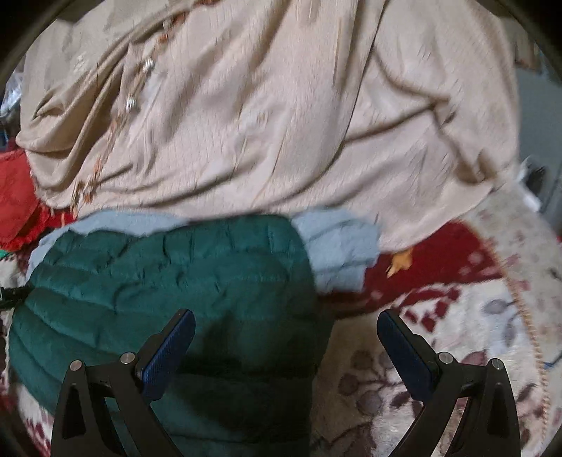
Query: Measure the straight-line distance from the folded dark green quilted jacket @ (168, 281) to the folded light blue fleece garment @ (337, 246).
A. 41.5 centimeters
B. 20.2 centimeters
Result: B
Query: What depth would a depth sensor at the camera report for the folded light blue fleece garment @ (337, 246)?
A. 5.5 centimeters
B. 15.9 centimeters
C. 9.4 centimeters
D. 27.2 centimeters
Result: D
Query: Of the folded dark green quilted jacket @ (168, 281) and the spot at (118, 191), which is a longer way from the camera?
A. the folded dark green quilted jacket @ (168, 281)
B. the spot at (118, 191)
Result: B
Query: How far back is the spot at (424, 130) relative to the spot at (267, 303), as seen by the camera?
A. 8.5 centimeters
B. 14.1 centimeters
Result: A
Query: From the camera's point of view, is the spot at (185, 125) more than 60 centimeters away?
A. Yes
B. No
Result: B
